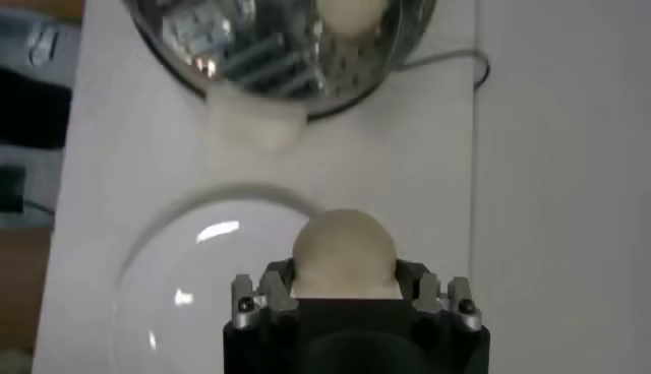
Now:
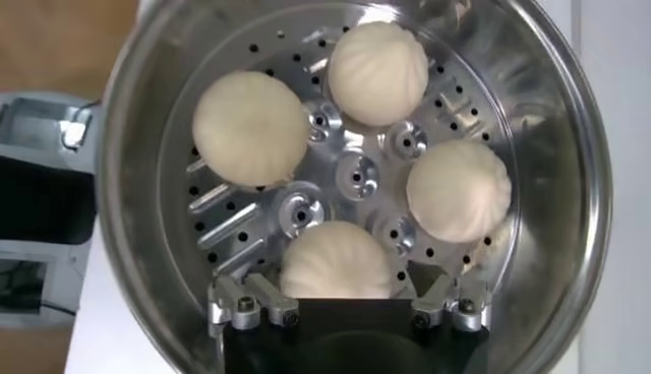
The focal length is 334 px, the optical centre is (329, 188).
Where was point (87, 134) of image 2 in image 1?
[56, 48]
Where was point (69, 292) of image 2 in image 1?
[49, 192]
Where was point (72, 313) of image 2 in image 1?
[51, 213]
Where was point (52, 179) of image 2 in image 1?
[25, 83]
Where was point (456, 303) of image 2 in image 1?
on the gripper
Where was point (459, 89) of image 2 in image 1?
out of view
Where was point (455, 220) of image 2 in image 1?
[342, 1]
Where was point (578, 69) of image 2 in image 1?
out of view
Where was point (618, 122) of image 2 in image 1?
out of view
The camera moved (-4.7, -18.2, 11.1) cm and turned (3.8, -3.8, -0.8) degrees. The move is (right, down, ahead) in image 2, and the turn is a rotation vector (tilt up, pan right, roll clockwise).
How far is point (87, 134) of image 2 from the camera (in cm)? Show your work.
Same point in image 1: (56, 48)
Lens distortion: small
With the camera's turn undone = (56, 48) rotated by (-3.8, 3.8, 0.8) degrees = (99, 76)
Shift in y = 76 − 134 = -58 px
Pixels from centre = 76 − 188 = -112 px
Depth = (focal length × move down − pixels from centre × move ahead) ÷ shift = (334 × (-18.2) − (-112) × 11.1) ÷ (-58) = (-6078.8 − (-1243.2)) ÷ (-58) = -4835.6 ÷ (-58) = 83.4 cm
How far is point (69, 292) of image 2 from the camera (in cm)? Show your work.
Same point in image 1: (49, 192)
Lens distortion: small
With the camera's turn undone = (49, 192) rotated by (-3.8, 3.8, 0.8) degrees = (84, 210)
Shift in y = 210 − 292 = -82 px
Pixels from centre = 210 − 188 = 22 px
Depth = (focal length × move down − pixels from centre × move ahead) ÷ shift = (334 × (-18.2) − 22 × 11.1) ÷ (-82) = (-6078.8 − 244.2) ÷ (-82) = -6323 ÷ (-82) = 77.1 cm
